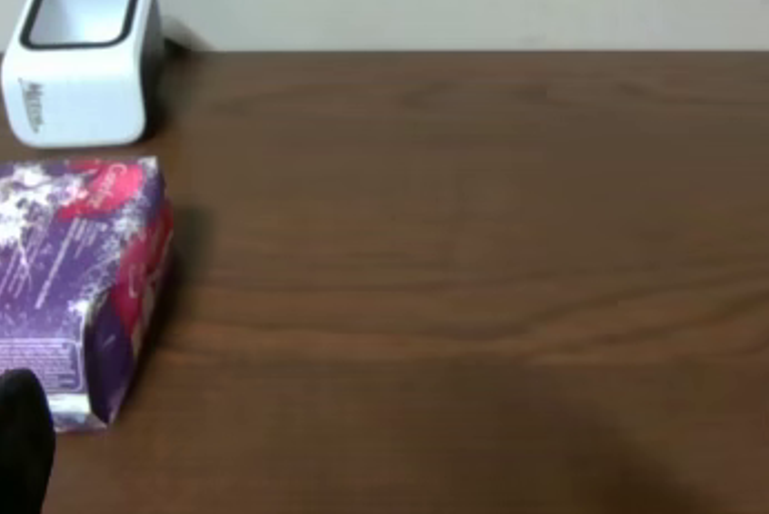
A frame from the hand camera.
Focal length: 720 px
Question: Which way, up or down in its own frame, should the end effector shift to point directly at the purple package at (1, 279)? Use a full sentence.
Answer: To aim directly at the purple package at (1, 279), the end effector must shift, in its own frame, down.

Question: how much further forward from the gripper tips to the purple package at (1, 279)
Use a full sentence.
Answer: The gripper's remaining advance to be level with the purple package at (1, 279) is 16.3 centimetres.

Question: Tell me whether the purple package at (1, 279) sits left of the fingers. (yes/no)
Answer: Yes

